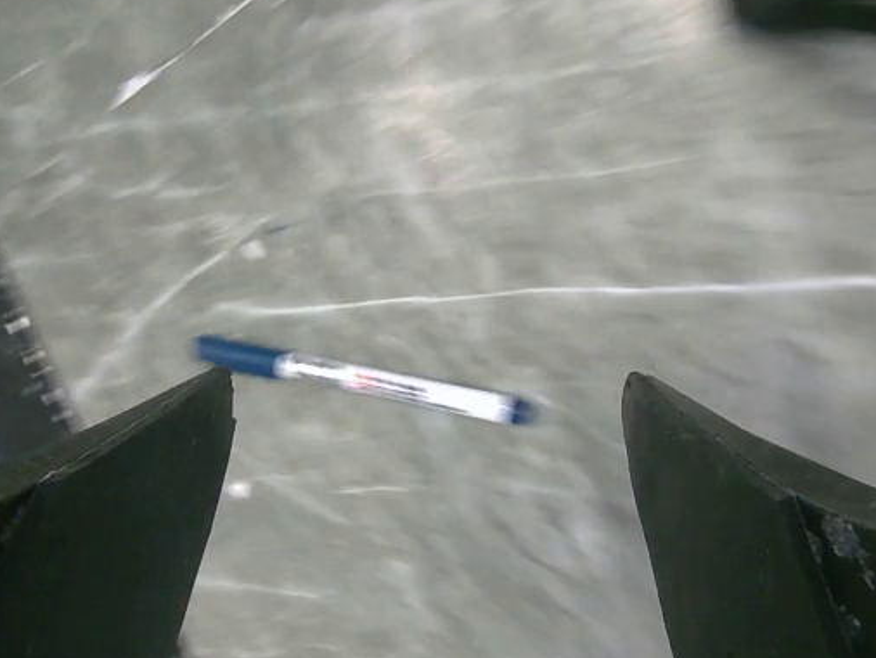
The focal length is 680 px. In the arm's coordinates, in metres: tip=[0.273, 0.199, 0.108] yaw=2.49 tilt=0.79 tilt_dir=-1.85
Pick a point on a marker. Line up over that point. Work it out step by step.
Marker: pixel (250, 359)
Spot straight below the gripper: (536, 314)
Gap right in the image ≈ -0.119 m
Gap up in the image ≈ -0.024 m
Image right, in the arm's axes = (cos(yaw), sin(yaw)) = (cos(2.49), sin(2.49)) = (-0.795, 0.606)
Image up, in the arm's axes = (-sin(yaw), cos(yaw)) = (-0.606, -0.795)
Move = gap right × image right + gap up × image up = -0.119 × (-0.795, 0.606) + (-0.024) × (-0.606, -0.795) = (0.109, -0.053) m
Goal = tip + move = (0.273, 0.199) + (0.109, -0.053) = (0.382, 0.146) m
Length of the move = √(0.109² + (-0.053)²) = 0.121 m
Lined up before the move (within 0.02 m)? 0.121 ≥ 0.02, so no
